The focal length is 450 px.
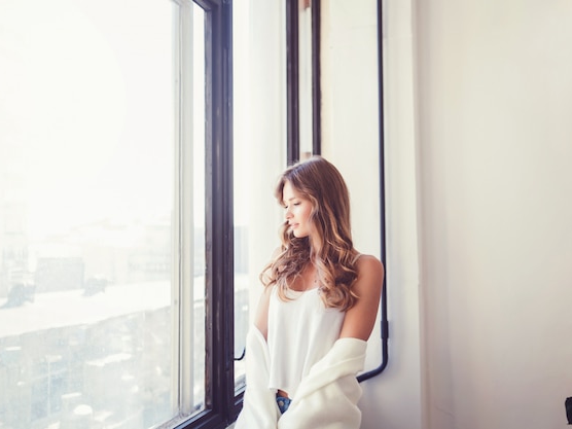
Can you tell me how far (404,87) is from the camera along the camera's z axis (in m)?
1.83

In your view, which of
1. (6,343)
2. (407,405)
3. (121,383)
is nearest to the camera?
(6,343)

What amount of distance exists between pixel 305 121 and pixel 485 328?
114 centimetres

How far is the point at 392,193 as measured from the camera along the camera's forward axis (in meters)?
1.83

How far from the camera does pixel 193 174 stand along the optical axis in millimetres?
1343

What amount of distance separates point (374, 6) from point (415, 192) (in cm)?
80

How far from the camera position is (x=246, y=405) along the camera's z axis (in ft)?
3.87

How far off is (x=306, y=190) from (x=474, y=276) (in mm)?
961

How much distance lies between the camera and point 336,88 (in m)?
1.91

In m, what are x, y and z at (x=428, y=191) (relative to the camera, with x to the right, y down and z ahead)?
(0.60, -0.10, 1.88)

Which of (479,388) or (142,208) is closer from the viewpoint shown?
(142,208)

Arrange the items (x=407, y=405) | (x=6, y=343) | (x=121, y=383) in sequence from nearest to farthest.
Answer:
(x=6, y=343)
(x=121, y=383)
(x=407, y=405)

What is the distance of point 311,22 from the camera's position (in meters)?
1.98

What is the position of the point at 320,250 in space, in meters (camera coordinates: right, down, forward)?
(0.10, 0.10, 1.26)

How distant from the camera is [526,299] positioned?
171cm

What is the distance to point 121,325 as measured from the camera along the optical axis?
3.66 ft

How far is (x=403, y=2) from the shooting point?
1847 mm

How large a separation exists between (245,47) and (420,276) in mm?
1121

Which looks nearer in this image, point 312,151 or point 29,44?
point 29,44

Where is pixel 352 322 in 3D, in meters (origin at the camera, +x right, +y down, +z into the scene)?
(0.17, 0.28, 1.17)

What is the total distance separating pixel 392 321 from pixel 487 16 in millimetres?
1296

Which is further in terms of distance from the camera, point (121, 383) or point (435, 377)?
point (435, 377)

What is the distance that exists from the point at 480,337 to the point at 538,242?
44cm
